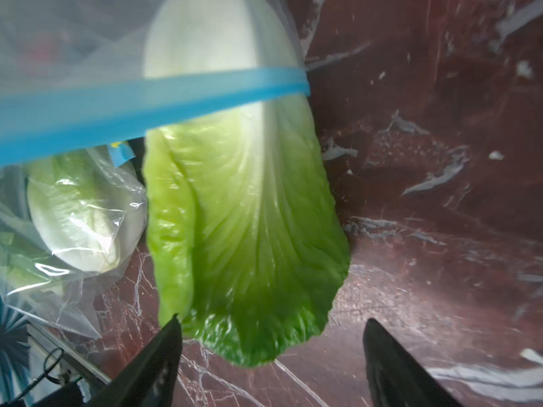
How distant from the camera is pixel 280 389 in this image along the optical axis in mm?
205

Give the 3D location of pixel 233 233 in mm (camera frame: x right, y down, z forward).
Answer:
(-18, 13, 110)

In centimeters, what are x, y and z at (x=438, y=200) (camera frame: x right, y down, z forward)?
(10.0, -0.2, 13.7)

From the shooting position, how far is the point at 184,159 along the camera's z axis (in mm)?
107

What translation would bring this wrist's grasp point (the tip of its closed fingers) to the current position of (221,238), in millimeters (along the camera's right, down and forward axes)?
(-24, -34, 14)

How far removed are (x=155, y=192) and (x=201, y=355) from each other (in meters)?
0.219

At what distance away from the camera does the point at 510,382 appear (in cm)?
12.8

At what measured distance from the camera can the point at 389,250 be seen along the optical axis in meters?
0.152

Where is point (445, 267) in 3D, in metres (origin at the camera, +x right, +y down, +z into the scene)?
(0.104, 0.036, 0.139)

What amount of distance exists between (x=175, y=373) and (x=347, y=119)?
0.163 meters

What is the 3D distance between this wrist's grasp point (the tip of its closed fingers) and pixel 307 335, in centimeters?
2.8

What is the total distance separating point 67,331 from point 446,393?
0.611 metres

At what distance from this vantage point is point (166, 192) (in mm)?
108

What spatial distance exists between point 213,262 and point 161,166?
0.049m

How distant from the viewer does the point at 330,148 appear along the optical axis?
0.543 ft

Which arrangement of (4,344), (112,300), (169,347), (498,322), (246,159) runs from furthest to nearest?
(4,344) > (112,300) > (498,322) > (246,159) > (169,347)

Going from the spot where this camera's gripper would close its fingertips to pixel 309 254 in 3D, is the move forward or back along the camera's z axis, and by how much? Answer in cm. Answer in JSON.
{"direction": "forward", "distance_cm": 2.4}

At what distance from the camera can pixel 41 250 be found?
0.230 metres

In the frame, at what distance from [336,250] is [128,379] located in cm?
10.3

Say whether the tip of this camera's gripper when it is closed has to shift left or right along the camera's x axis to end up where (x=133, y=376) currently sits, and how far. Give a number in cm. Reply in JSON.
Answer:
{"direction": "left", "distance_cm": 4.0}

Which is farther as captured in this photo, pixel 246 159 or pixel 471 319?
pixel 471 319

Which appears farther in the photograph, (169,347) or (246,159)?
(246,159)

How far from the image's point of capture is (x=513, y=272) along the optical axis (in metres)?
0.124

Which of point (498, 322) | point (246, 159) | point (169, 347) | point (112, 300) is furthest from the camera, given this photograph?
point (112, 300)

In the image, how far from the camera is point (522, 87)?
116mm

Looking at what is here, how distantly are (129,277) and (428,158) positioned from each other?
35.9 centimetres
